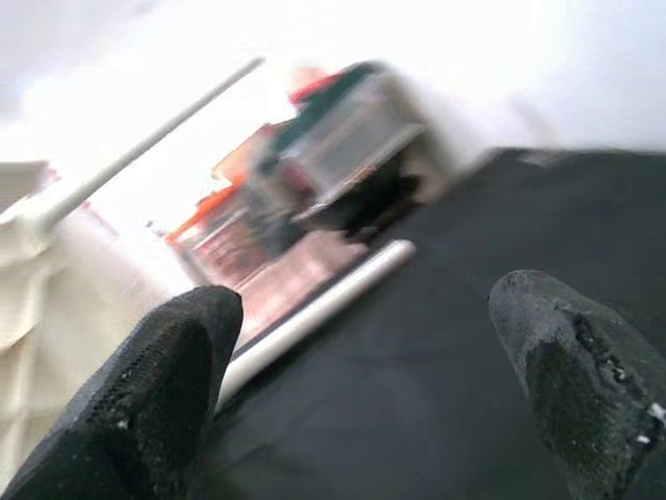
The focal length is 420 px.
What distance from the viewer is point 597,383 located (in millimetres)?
65

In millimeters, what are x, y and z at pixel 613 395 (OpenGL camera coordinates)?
(41, -23, -62)

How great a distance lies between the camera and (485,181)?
870 mm

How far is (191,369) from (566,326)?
6.6 centimetres

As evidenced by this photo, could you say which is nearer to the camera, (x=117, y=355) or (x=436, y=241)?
(x=117, y=355)

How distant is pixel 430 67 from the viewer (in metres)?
0.910

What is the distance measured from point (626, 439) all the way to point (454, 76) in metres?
0.903

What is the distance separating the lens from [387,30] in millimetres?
935

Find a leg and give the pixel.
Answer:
(311,307)

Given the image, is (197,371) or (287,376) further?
(287,376)

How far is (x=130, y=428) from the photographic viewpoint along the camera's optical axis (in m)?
0.058

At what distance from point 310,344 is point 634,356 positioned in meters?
0.810

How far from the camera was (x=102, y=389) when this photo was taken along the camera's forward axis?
0.203 ft

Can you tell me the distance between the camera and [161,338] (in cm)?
7.0

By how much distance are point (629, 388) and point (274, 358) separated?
0.827 metres

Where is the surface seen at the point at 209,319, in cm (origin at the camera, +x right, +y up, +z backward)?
(-2.5, -1.5, -8.3)

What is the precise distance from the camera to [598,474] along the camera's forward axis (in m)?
0.066
